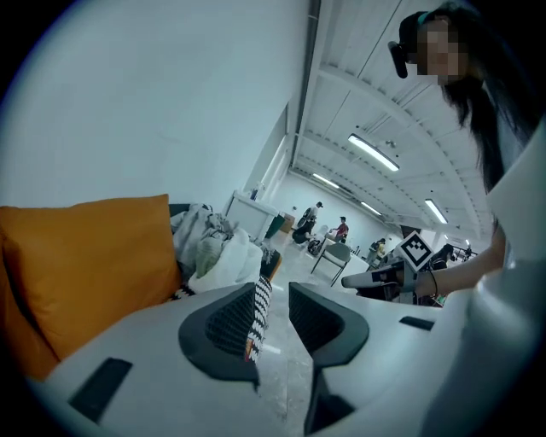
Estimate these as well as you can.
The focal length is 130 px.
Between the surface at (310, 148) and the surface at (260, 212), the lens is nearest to the surface at (260, 212).
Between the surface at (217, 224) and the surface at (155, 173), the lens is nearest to the surface at (155, 173).
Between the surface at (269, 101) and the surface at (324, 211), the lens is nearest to the surface at (269, 101).
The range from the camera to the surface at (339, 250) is 2.0 metres.
